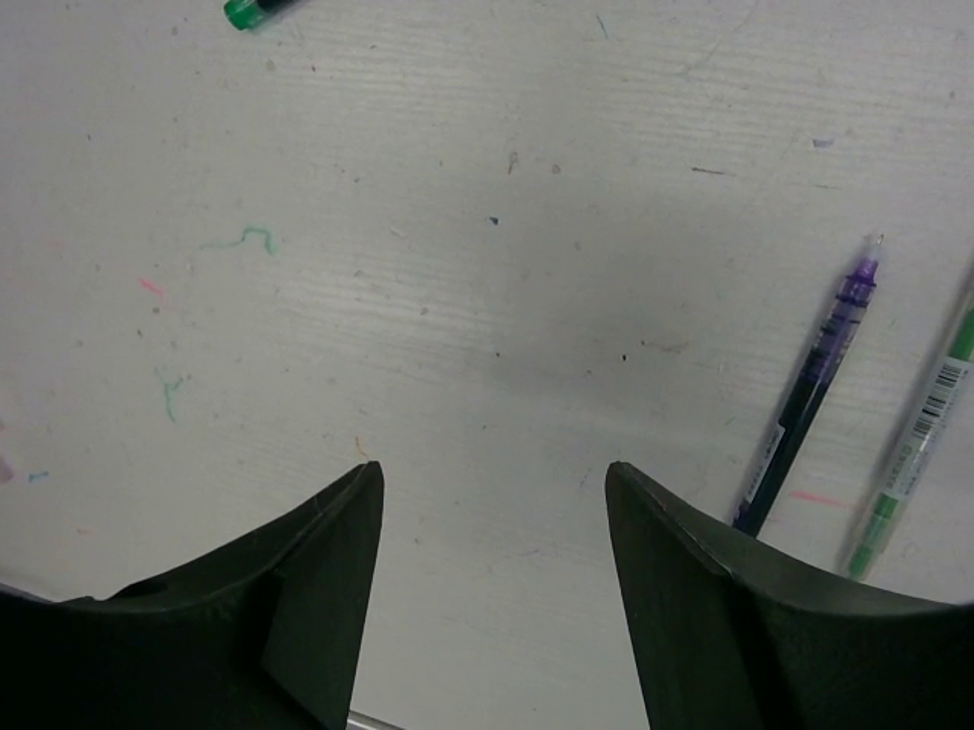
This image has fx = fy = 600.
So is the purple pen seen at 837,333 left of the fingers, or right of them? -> Right.
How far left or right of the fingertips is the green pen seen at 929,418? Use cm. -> 13.4 cm right.
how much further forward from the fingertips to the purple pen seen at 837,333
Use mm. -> ~46 mm.
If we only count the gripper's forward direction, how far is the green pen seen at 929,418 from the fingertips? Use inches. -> ~1.0 in.
